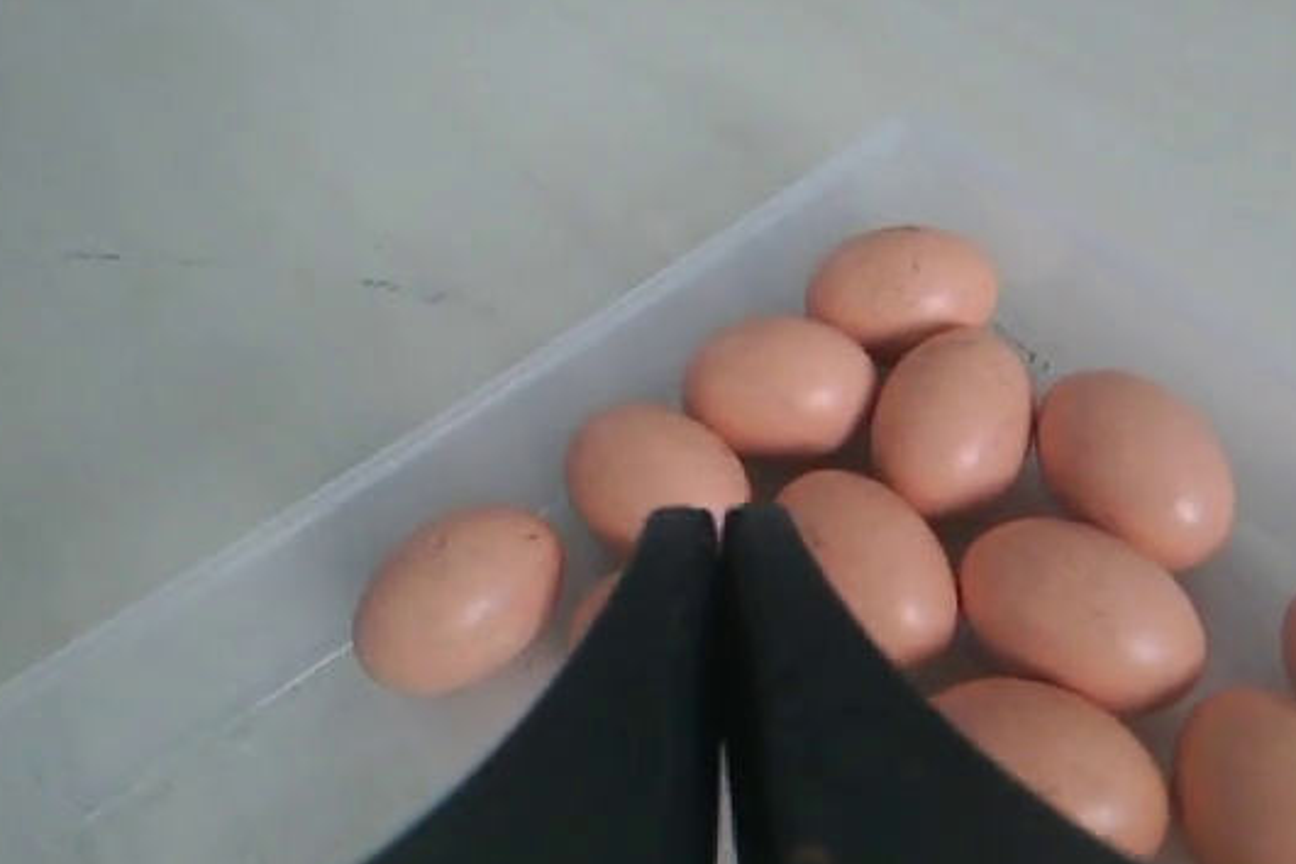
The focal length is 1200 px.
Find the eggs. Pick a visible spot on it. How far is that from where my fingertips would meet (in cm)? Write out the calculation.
Where the fingertips would meet: at (717, 598), depth ≈ 12.0 cm
Eggs: at (1084, 604), depth ≈ 28.6 cm
Ahead = object depth - fingertip depth = 28.6 - 12.0 = 16.6 cm
Right of the fingertips ≈ 8.9 cm
Down from the fingertips ≈ 4.8 cm
Straight-line distance = √(ahead² + right² + down²) = √(16.6² + 8.9² + 4.8²) = 19.4 cm
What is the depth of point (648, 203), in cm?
46.2
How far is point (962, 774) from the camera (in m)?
0.072
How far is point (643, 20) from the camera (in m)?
0.539
